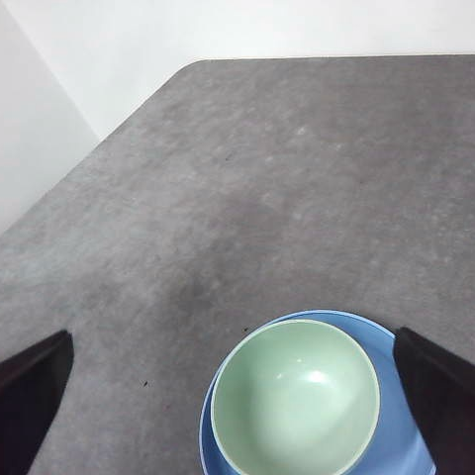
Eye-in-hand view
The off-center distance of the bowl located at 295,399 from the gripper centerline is 55 mm to the right.
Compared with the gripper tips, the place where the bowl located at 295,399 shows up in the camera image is lower.
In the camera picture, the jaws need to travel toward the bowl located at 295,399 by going down.
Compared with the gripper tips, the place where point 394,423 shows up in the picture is lower.
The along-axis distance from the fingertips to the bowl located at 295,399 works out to 218 mm.
